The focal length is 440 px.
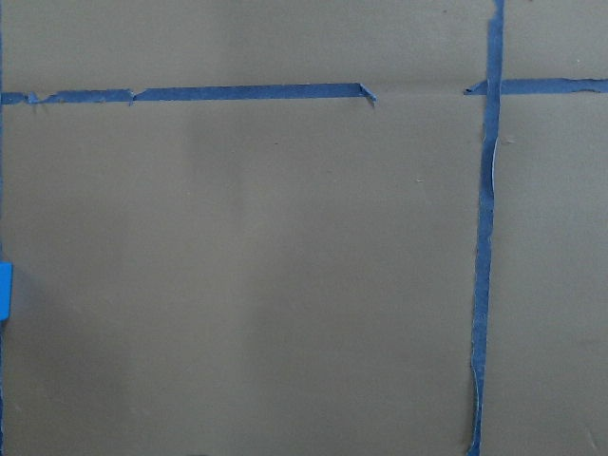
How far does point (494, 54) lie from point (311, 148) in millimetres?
140

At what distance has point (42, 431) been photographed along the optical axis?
378mm

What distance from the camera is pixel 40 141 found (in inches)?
14.34

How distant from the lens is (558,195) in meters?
0.294

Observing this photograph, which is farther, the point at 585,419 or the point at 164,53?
the point at 164,53

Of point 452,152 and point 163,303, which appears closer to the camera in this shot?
point 452,152

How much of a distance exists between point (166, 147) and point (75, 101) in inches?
3.51

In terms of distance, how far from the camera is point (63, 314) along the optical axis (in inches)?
14.51

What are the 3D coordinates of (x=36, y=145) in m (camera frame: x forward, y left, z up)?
(0.365, 0.224, 0.067)

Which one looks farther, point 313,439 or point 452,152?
point 313,439

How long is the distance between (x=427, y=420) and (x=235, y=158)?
240 mm

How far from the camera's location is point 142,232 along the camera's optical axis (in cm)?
35.1

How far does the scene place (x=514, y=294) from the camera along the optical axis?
0.302 m

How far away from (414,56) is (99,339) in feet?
1.086

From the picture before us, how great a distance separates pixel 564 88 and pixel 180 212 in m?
0.286

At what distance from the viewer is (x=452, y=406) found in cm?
31.3

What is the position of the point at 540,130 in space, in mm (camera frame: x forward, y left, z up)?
(293, -158, 64)

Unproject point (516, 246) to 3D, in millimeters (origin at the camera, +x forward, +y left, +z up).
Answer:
(300, -145, -14)

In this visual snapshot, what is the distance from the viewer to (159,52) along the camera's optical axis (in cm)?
34.1

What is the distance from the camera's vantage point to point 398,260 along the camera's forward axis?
0.315 meters

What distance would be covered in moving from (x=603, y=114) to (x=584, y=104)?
0.044 feet
